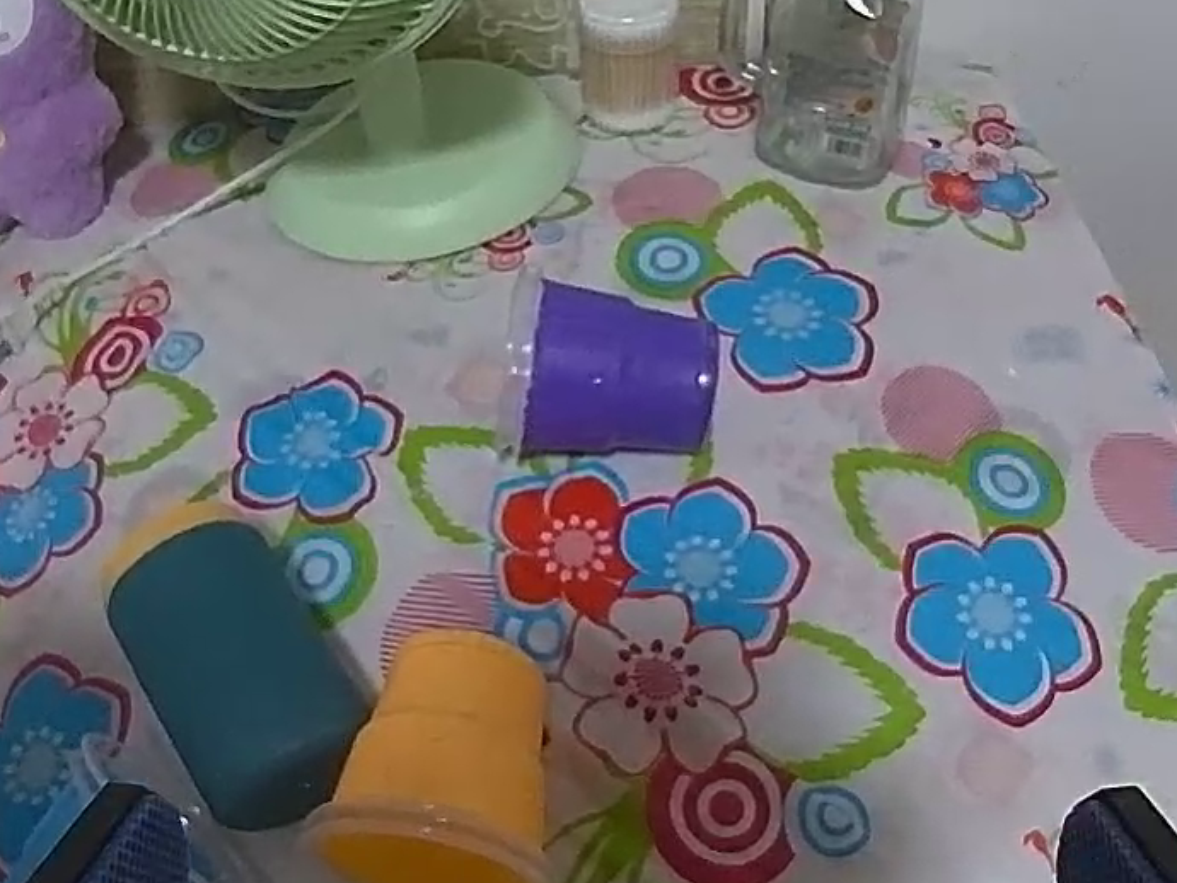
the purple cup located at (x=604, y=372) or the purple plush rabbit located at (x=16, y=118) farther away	purple plush rabbit
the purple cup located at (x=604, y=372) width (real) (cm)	7.9
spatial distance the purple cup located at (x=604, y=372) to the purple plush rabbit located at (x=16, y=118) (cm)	38.5
